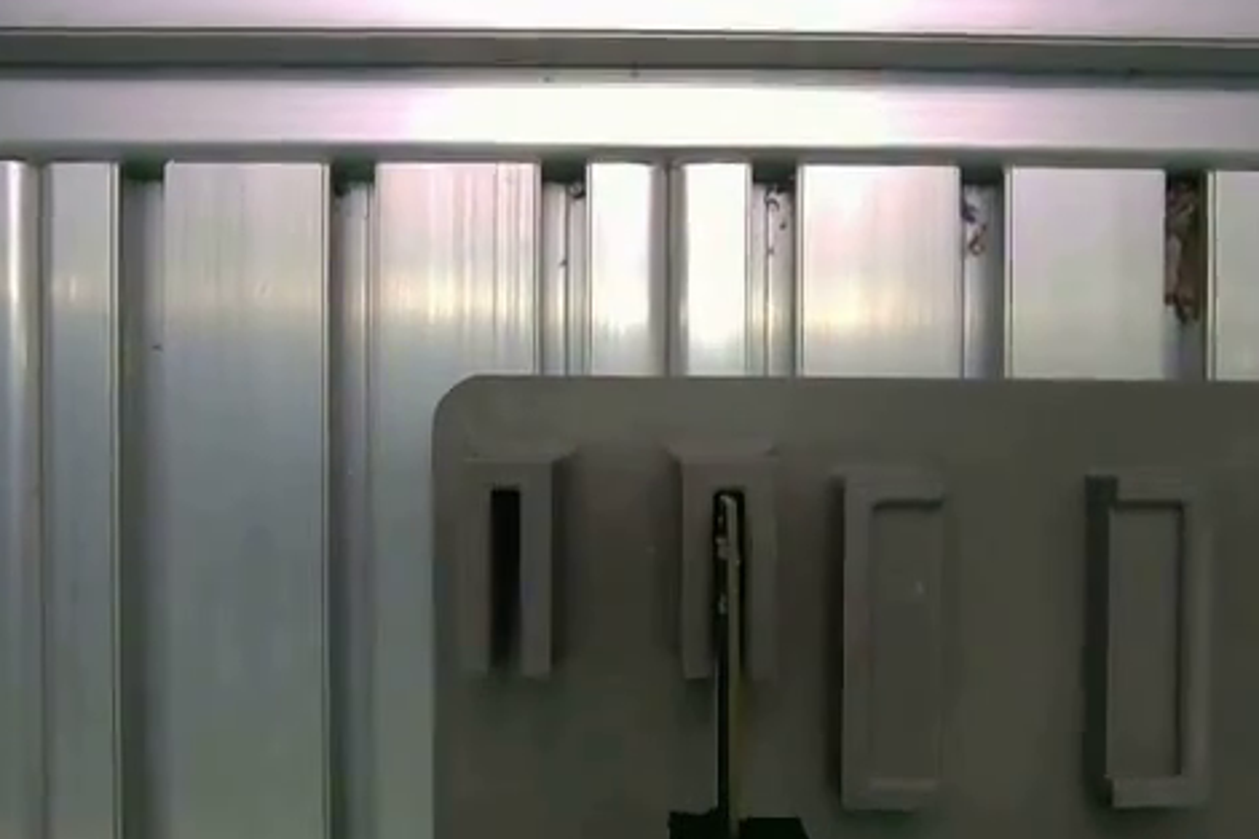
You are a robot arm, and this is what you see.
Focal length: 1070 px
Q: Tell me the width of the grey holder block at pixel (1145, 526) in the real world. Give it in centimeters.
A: 2.0 centimeters
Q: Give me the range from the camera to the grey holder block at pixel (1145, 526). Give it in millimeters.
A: 186 millimeters
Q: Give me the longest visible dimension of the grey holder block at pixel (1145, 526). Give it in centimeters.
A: 5.9 centimeters
